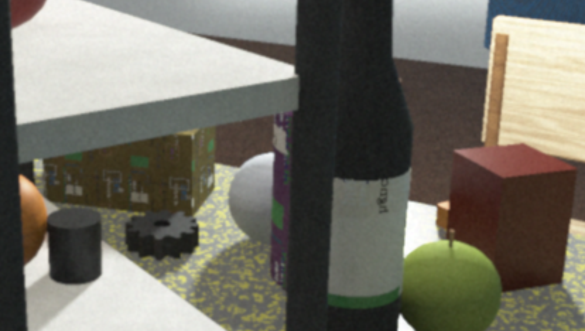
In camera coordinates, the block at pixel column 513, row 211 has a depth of 25.0 in.
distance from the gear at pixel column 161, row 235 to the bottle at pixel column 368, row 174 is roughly 8.5 in
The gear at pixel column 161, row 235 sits 26.5 in from the camera.
